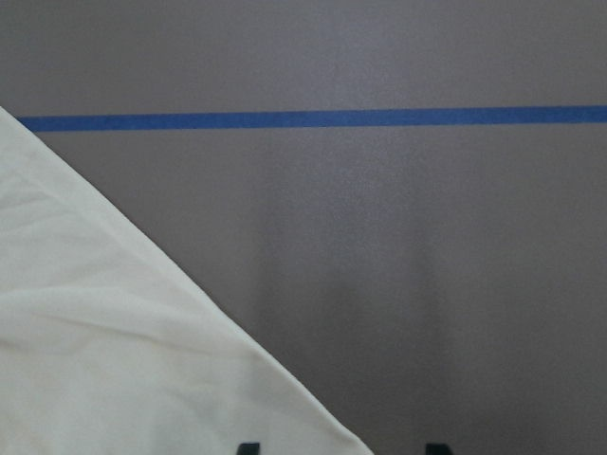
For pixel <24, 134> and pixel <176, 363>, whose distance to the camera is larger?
pixel <24, 134>
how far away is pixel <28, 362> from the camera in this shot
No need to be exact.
approximately 190mm
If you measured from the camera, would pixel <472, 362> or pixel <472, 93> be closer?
pixel <472, 362>
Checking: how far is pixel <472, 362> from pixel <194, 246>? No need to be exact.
approximately 132mm
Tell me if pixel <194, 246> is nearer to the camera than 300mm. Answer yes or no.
yes
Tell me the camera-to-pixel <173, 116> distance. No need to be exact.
approximately 239mm
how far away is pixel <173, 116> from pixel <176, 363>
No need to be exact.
approximately 131mm
